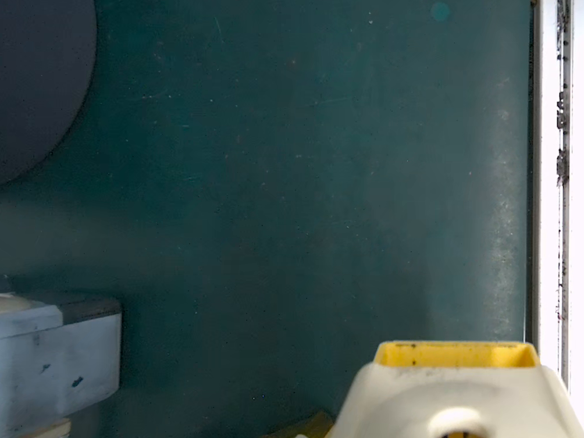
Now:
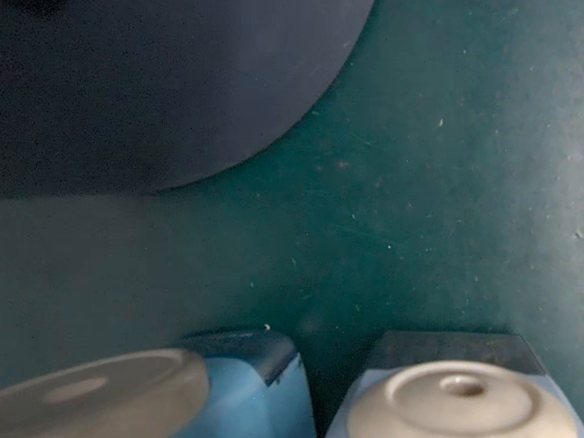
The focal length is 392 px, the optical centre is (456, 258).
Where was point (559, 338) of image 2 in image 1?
[165, 307]
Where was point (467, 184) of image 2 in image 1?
[122, 210]
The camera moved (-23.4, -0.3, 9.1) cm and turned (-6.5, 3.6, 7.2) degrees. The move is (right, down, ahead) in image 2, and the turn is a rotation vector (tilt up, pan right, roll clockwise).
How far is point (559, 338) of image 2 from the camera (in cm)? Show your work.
In image 1: (165, 307)
Lens distortion: small
With the camera's turn undone = (165, 307) rotated by (6.5, -3.6, -7.2) degrees = (135, 303)
Disparity in x = 135 − 559 = -424 px
Pixels from centre = 135 − 456 = -321 px
Depth = (focal length × move right − pixels from centre × move ahead) ÷ disparity = (392 × (-23.4) − (-321) × 9.1) ÷ (-424) = (-9172.8 − (-2921.1)) ÷ (-424) = -6251.7 ÷ (-424) = 14.7 cm
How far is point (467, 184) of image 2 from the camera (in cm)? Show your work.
In image 1: (122, 210)
Lens distortion: small
With the camera's turn undone = (122, 210) rotated by (6.5, -3.6, -7.2) degrees = (65, 207)
Disparity in x = 65 − 467 = -402 px
Pixels from centre = 65 − 456 = -391 px
Depth = (focal length × move right − pixels from centre × move ahead) ÷ disparity = (392 × (-23.4) − (-391) × 9.1) ÷ (-402) = (-9172.8 − (-3558.1)) ÷ (-402) = -5614.7 ÷ (-402) = 14.0 cm
